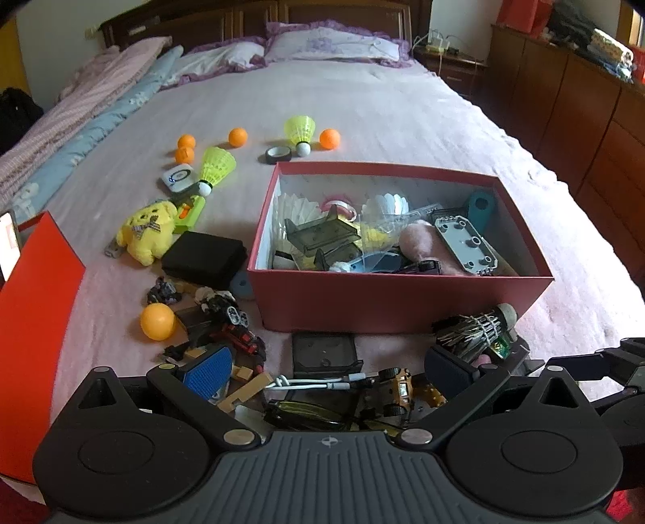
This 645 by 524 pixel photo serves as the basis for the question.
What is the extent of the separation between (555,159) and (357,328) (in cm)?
154.1

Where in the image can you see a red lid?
(36, 322)

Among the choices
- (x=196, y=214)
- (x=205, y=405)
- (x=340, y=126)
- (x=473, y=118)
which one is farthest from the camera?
(x=473, y=118)

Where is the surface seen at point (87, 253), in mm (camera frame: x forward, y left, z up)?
(369, 389, 38)

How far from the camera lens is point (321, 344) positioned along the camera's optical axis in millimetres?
282

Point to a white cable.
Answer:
(310,382)

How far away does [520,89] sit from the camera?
48.83 inches

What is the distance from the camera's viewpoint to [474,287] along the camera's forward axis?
0.232 m

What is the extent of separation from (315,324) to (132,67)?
4.734 feet

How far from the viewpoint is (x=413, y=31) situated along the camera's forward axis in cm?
129.6

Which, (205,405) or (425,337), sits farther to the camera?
(425,337)

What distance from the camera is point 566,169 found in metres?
1.067

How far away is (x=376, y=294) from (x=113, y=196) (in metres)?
0.546

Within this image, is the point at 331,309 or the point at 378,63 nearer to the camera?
the point at 331,309

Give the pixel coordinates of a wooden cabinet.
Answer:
(584, 121)

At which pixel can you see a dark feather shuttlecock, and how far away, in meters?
[475, 328], 0.234 meters

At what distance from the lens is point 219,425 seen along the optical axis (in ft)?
0.209

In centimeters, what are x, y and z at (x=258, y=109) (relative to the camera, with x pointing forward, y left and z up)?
(69.9, 18.8, 44.3)

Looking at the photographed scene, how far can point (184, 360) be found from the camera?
0.272 meters

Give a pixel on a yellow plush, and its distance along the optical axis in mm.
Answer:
(147, 231), 334 mm

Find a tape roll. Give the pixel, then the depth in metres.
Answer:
[277, 154], 0.508 metres

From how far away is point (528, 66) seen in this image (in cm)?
110.3

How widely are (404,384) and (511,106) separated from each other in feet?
6.210
